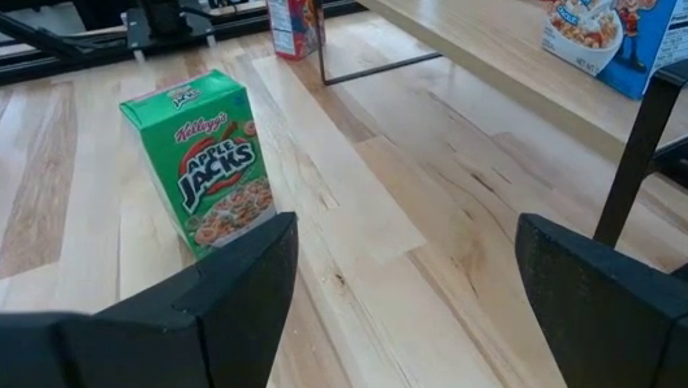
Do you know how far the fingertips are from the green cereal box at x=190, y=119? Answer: The straight-line distance between the gripper tips and the green cereal box at x=190, y=119 is 205 mm.
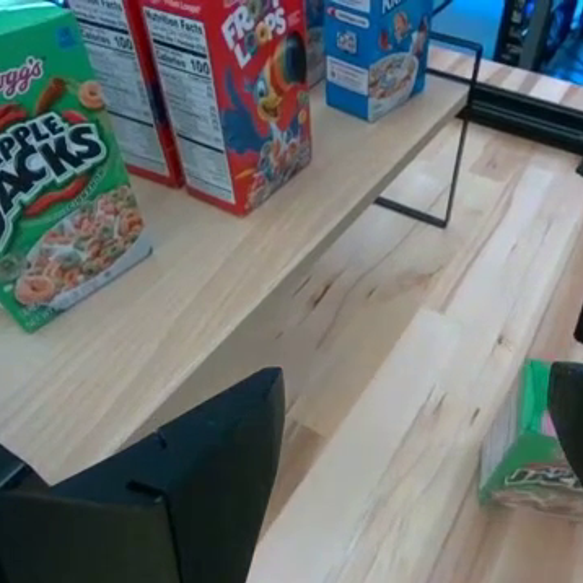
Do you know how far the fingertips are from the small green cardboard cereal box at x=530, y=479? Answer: The straight-line distance between the gripper tips and the small green cardboard cereal box at x=530, y=479 is 238 mm.
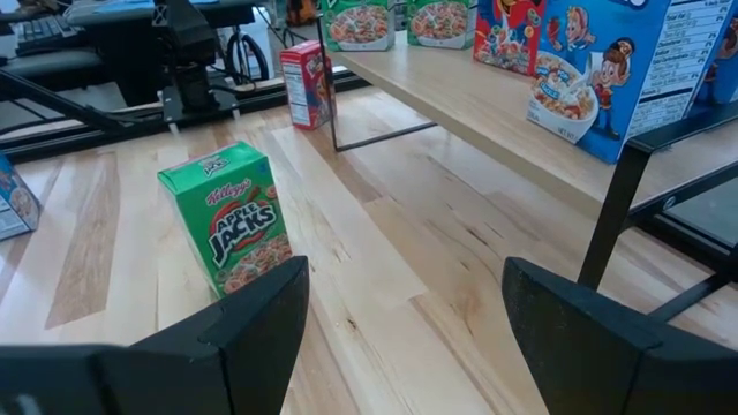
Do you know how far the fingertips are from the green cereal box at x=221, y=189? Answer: The straight-line distance between the gripper tips and the green cereal box at x=221, y=189 is 205 mm.
